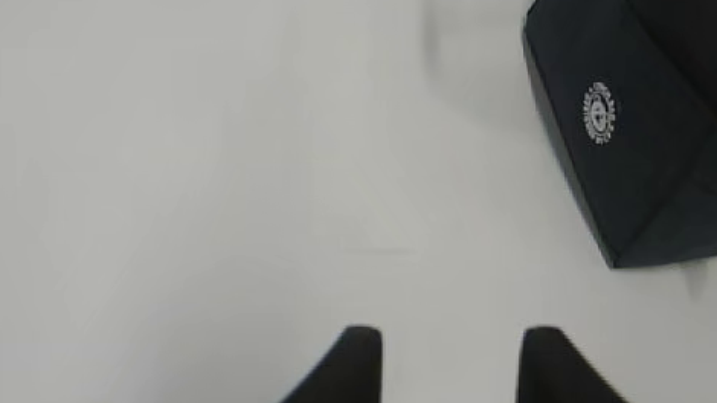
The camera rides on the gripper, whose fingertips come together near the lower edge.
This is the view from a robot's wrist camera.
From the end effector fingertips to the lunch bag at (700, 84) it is 9.8 inches.
